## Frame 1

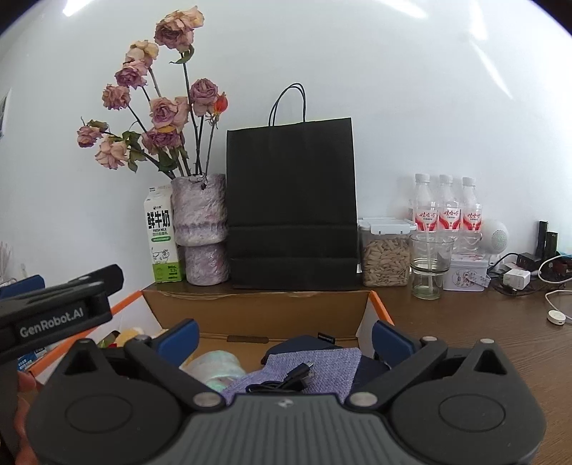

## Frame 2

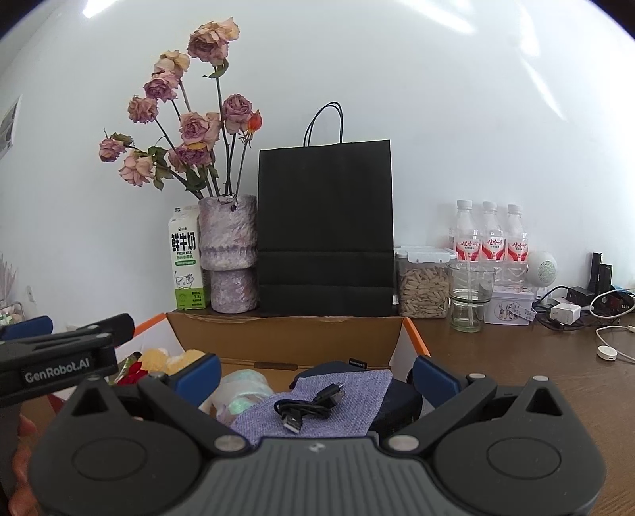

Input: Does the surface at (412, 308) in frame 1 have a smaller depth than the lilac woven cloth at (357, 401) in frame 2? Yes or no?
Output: no
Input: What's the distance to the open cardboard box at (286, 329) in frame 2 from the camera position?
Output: 362 millimetres
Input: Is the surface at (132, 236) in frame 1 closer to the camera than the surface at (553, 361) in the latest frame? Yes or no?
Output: no
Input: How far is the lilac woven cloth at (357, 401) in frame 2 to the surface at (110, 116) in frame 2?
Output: 1049 millimetres
